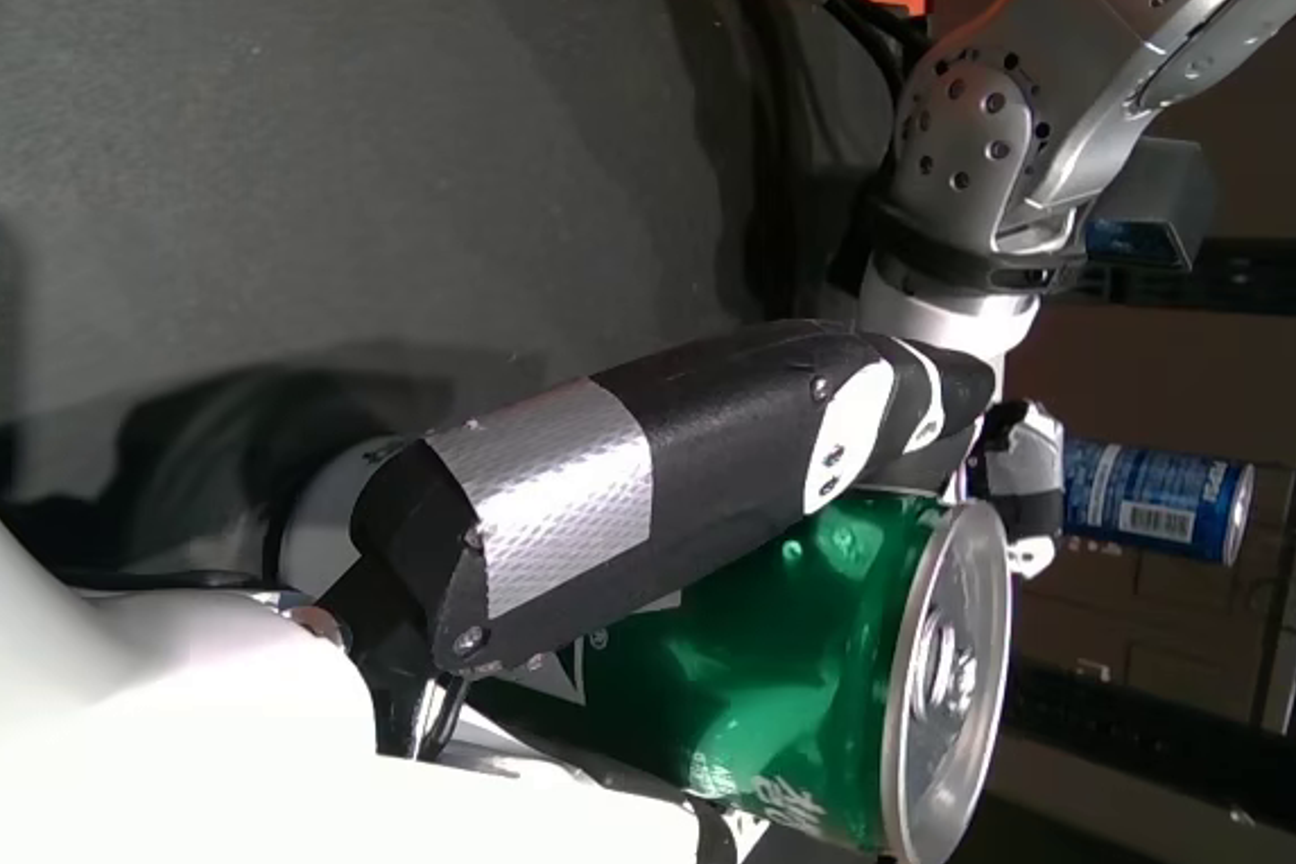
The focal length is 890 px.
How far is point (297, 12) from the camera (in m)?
0.175
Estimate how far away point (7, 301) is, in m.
0.146
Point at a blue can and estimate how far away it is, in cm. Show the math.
Pixel: (1154, 500)
Edges: (1145, 547), (1162, 451)
Span in pixels = √((1162 - 1145)² + (547 - 451)²) = 97 px
True span ≈ 4.9 cm
Depth = focal length · true span / span in pixels = 890 · 4.9 / 97 = 45.0 cm
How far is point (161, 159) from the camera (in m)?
0.161
